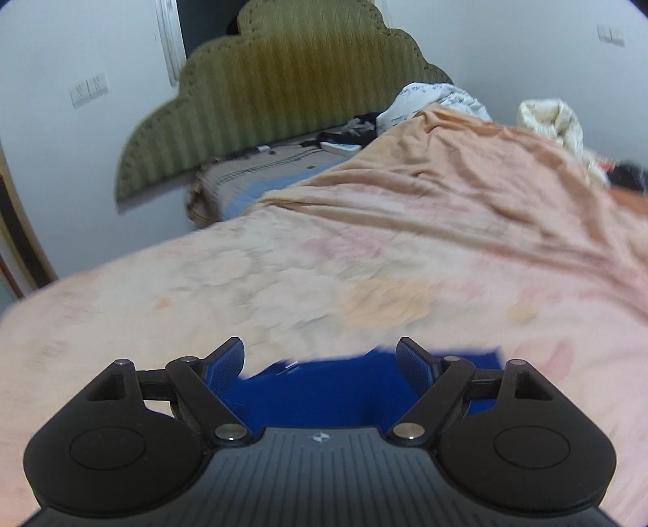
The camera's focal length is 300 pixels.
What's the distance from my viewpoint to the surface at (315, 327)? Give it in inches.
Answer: approximately 12.4 inches
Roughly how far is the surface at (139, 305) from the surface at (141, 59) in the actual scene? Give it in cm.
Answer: approximately 116.7 centimetres
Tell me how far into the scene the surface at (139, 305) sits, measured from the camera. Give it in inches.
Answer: approximately 15.6 inches
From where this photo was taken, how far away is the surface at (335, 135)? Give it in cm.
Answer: approximately 103.4 centimetres
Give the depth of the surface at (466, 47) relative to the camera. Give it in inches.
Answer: approximately 59.3 inches
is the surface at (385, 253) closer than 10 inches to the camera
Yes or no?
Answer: no
